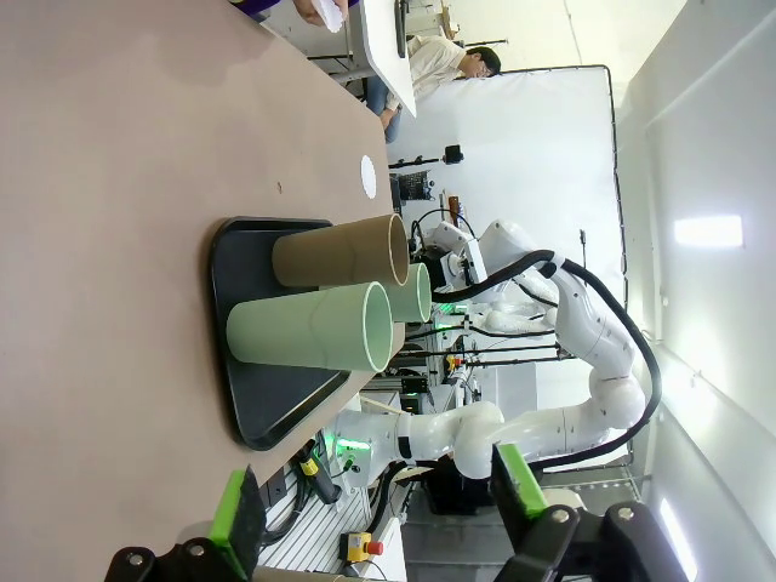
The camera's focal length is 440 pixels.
What would a ruler say the mint cup at <337, 327> is, lengthwise?
Answer:
17.2 centimeters
How wide should I open the fingers to get around the mint cup at <337, 327>?
Answer:
7.1 centimeters
how far the tray at <270, 399> from the mint cup at <337, 327>
Answer:
19.6 centimeters
